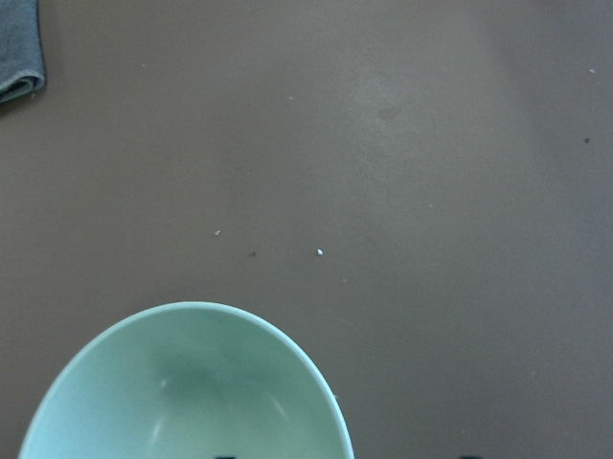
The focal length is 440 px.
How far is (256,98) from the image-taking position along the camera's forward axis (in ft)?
0.907

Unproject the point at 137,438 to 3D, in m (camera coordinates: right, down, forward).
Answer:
(-0.079, 0.098, 0.206)

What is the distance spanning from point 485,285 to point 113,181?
0.736 ft

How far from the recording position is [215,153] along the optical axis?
10.58 inches

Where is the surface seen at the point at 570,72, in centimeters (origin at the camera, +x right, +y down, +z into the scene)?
(14.2, -8.5, 23.9)

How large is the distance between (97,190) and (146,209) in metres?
0.039

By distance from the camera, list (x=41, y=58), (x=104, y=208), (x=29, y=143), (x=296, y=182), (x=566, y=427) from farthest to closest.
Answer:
(x=41, y=58) → (x=29, y=143) → (x=104, y=208) → (x=296, y=182) → (x=566, y=427)

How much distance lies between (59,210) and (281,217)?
0.477 ft

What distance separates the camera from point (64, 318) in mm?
253

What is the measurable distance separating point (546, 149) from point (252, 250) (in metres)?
0.163

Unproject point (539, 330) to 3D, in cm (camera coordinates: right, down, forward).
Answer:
(10.5, 4.7, 20.1)

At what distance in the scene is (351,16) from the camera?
11.11 inches

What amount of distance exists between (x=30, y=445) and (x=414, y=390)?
0.535 ft

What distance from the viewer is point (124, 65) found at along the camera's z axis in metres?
0.309

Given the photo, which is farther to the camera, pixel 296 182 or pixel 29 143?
pixel 29 143

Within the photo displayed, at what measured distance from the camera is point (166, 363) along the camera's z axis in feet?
0.674

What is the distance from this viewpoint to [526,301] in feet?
0.675

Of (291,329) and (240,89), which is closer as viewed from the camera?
(291,329)

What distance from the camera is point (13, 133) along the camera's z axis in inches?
12.20

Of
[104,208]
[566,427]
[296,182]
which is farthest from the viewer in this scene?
[104,208]

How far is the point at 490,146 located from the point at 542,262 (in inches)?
2.60

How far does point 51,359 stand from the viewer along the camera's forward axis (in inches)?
9.71

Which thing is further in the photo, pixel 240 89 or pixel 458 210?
pixel 240 89
